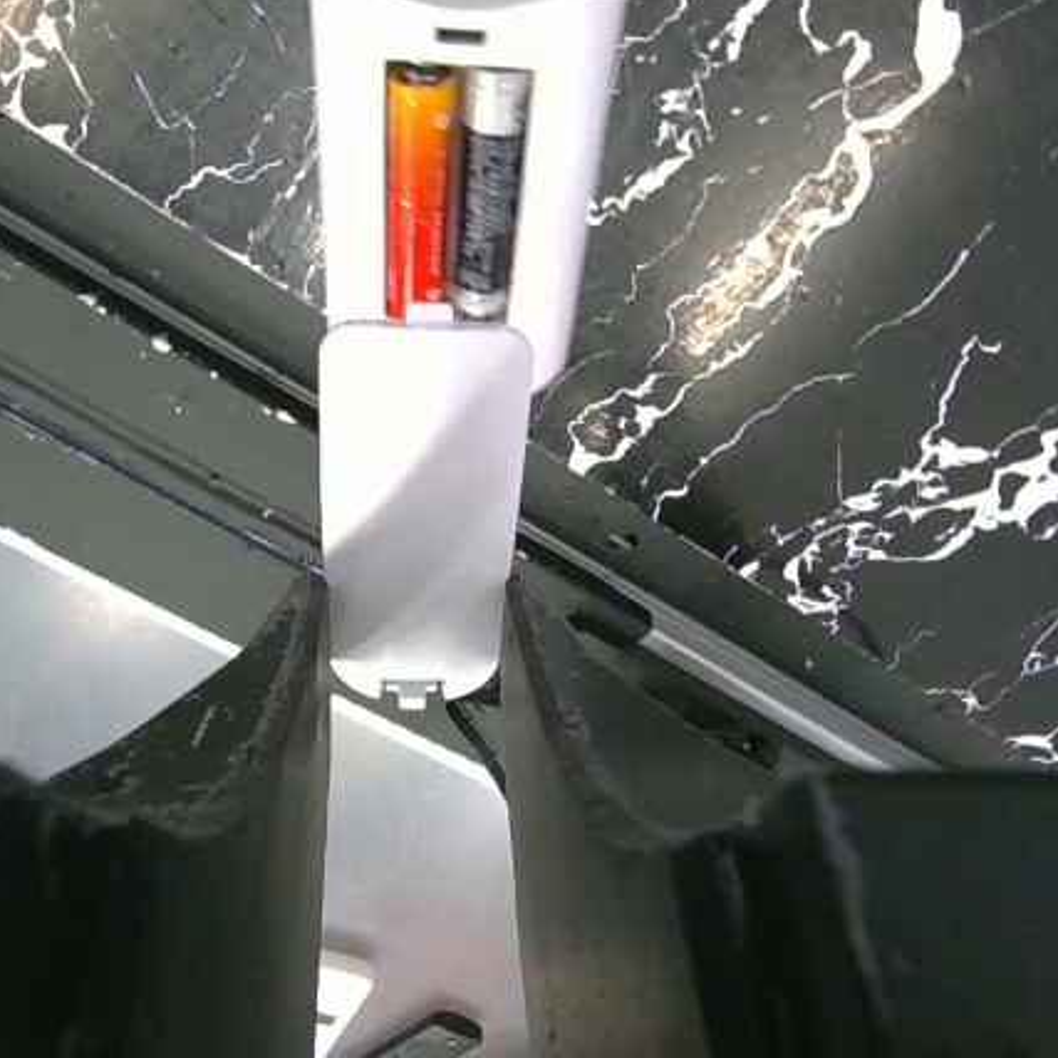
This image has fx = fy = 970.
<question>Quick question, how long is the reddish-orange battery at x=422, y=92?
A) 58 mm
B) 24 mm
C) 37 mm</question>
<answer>C)</answer>
